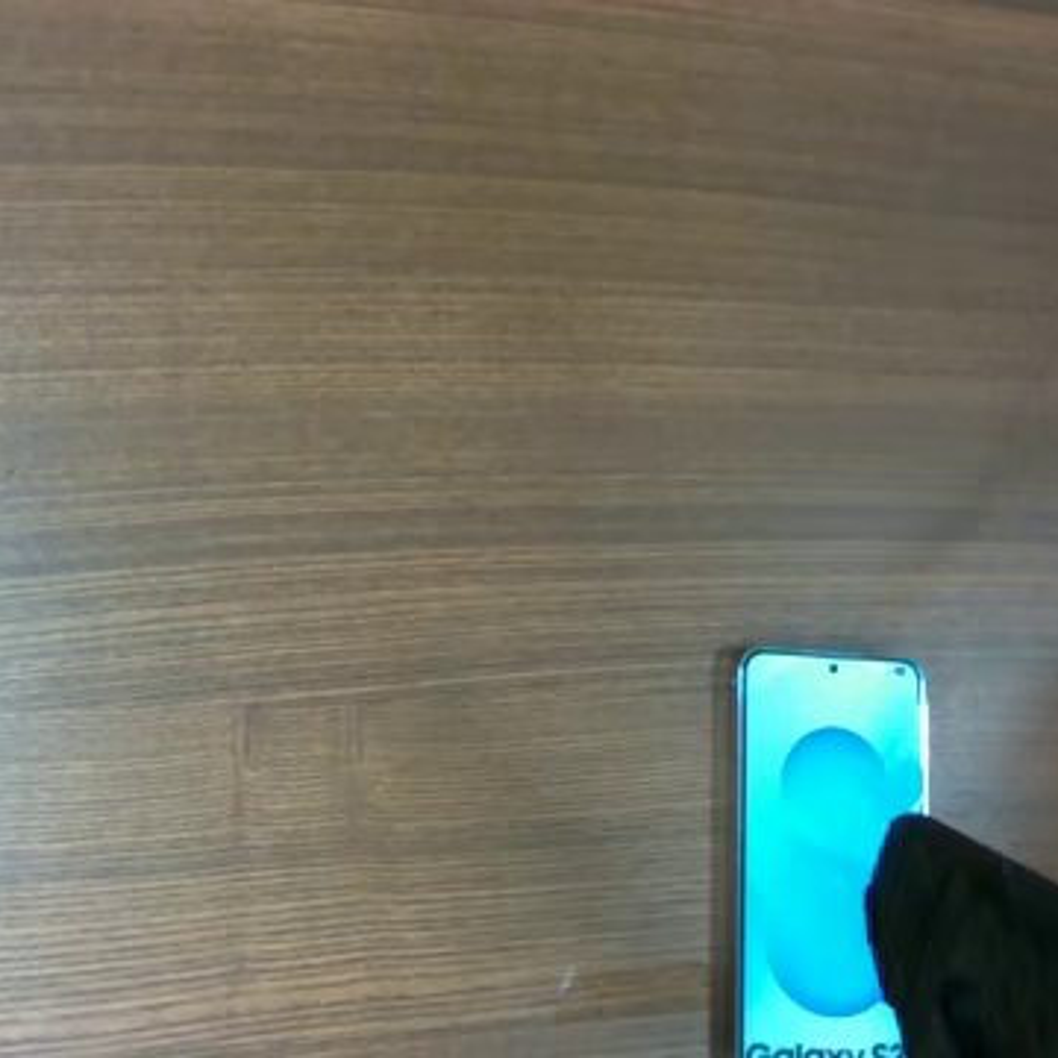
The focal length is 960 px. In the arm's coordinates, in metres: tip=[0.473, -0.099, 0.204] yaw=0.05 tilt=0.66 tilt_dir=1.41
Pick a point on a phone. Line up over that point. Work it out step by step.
Phone: at (836, 733)
Spot straight below the gripper: (300, 759)
Error right in the image: about 0.186 m
Error up in the image: about 0.010 m
Image right, in the arm's axes = (cos(yaw), sin(yaw)) = (cos(0.05), sin(0.05)) = (0.999, 0.050)
Image up, in the arm's axes = (-sin(yaw), cos(yaw)) = (-0.050, 0.999)
Move = error right * image right + error up * image up = 0.186 * (0.999, 0.050) + 0.010 * (-0.050, 0.999) = (0.185, 0.019) m
New position = tip + move = (0.473, -0.099) + (0.185, 0.019) = (0.658, -0.080) m
Distance to move = sqrt(0.185^2 + 0.019^2) = 0.186 m
Lined up to begin with (within 0.02 m)? 0.186 >= 0.02, so no
